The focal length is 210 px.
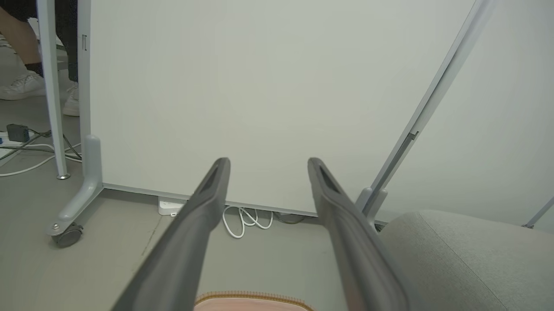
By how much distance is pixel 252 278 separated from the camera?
2.036 feet

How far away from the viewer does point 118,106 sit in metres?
0.58

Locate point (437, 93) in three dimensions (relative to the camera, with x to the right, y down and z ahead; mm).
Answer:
(543, -184, 696)

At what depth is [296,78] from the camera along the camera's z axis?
60.7 cm

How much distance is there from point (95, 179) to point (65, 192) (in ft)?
0.53

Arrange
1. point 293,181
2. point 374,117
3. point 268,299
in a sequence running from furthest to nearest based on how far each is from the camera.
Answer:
1. point 293,181
2. point 374,117
3. point 268,299

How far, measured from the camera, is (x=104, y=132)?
0.60 metres

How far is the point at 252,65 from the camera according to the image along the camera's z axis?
22.68 inches

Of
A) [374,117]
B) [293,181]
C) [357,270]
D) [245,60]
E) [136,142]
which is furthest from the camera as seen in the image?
[293,181]

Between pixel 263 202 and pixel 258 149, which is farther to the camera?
pixel 263 202

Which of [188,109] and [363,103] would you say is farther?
[363,103]

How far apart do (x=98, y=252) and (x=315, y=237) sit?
27.98 inches

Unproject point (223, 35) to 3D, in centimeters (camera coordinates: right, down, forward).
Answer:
(-13.1, -28.6, 53.5)

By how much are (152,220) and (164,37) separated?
0.56 metres

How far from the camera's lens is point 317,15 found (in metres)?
0.54

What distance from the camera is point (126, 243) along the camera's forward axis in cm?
60.0

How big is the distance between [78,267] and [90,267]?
2.8 centimetres

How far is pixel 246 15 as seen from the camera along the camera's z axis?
521 mm

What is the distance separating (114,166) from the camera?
2.138ft

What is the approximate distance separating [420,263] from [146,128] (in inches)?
31.63

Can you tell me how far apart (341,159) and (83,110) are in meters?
0.80

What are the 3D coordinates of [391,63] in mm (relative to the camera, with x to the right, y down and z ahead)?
(343, -253, 625)

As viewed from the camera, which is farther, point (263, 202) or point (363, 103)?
point (263, 202)
